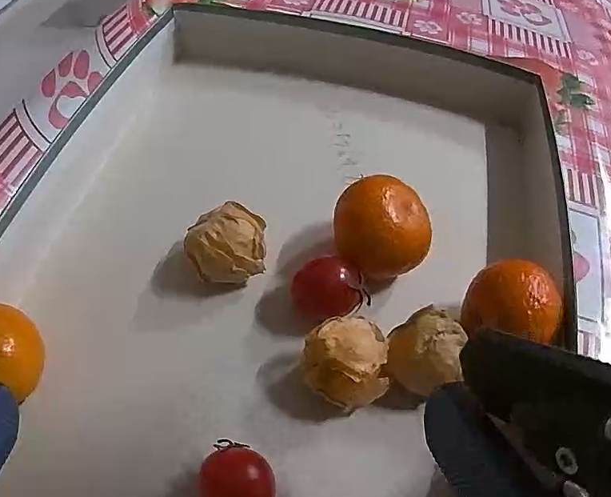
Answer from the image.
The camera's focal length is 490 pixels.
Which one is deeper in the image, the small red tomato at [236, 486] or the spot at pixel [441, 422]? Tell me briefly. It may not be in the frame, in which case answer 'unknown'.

The small red tomato at [236, 486] lies farther out.

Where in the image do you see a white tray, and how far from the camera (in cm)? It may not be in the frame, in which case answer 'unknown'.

[72, 208], 20.6 cm

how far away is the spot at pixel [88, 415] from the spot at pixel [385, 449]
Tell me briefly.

About 10.5 cm apart.

